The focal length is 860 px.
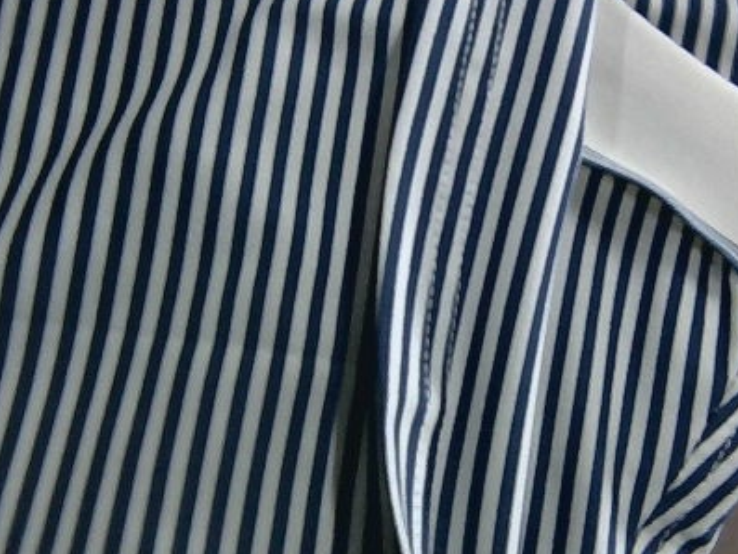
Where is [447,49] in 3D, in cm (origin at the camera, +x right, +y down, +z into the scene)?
(1.7, -5.1, 19.0)

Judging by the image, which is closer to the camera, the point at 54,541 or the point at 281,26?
the point at 54,541

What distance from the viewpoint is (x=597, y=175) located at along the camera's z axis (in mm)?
198

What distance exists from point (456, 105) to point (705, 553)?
0.113 meters

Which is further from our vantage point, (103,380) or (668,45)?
(668,45)

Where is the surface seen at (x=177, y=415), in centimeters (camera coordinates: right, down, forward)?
(-3.8, 2.8, 17.6)

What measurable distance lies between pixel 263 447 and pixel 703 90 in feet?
0.423

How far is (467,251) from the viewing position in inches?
7.34

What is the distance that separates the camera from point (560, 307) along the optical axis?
190 mm

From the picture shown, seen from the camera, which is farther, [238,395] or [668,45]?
[668,45]

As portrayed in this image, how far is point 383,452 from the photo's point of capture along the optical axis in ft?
0.564

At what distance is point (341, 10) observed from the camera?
0.638 feet

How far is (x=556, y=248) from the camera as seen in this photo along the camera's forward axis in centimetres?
18.7

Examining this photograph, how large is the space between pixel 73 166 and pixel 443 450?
98 millimetres

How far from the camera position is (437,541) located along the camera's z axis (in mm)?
176

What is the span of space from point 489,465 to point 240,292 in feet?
0.207

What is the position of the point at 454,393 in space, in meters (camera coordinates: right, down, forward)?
(0.018, 0.025, 0.181)

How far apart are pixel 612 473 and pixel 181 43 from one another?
0.134 meters

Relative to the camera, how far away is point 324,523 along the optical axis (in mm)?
176

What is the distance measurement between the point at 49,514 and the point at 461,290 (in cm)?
9.4

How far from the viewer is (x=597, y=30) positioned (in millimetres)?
200
